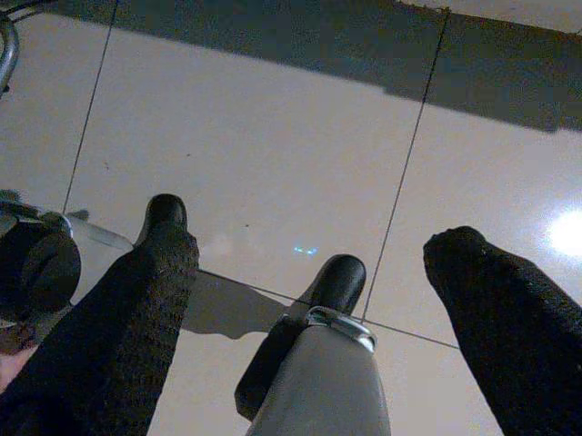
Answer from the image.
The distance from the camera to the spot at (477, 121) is 58cm.
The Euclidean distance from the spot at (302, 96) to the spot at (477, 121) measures 29cm.
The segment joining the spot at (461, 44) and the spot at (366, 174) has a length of 25cm.
